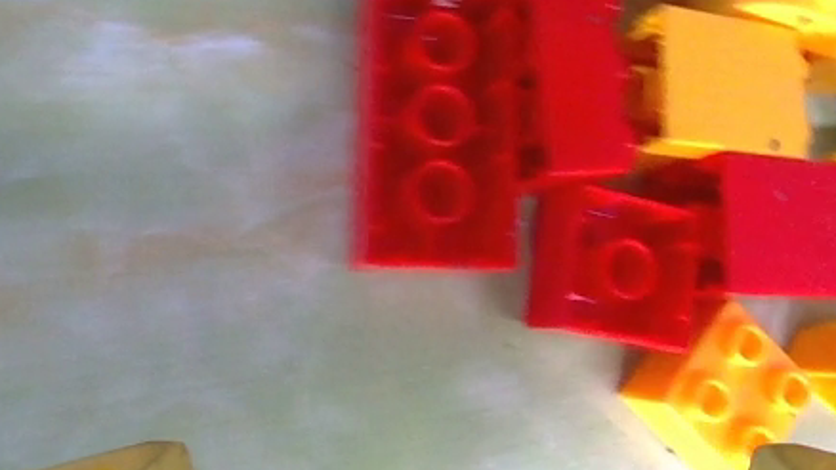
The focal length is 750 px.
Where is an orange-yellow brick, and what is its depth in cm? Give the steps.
Pixel: (716, 402)
Endpoints: (668, 445), (773, 345)
Apparent span = √((773 − 668)² + (445 − 345)²) = 145 px
True span ≈ 3.4 cm
Depth = focal length × true span / apparent span = 750 × 3.4 / 145 = 17.6 cm
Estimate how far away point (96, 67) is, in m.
0.15
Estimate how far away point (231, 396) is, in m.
0.15
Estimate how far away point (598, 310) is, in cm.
16.1
